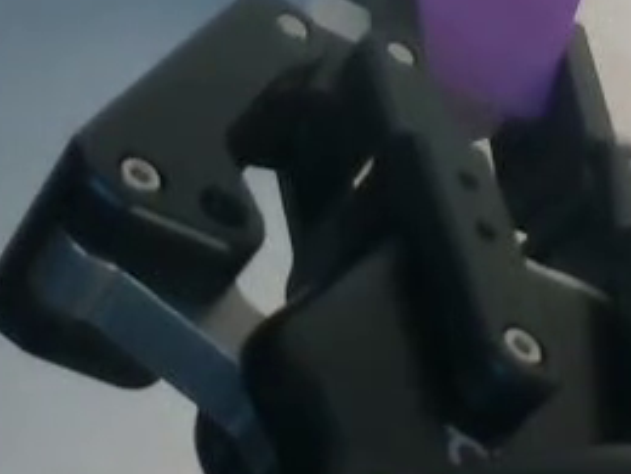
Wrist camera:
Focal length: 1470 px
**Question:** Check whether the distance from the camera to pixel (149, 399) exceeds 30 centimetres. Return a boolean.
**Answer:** True

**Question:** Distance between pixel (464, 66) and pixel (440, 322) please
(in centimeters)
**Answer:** Roughly 8.3 centimetres

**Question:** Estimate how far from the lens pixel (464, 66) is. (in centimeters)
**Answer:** Roughly 22.4 centimetres

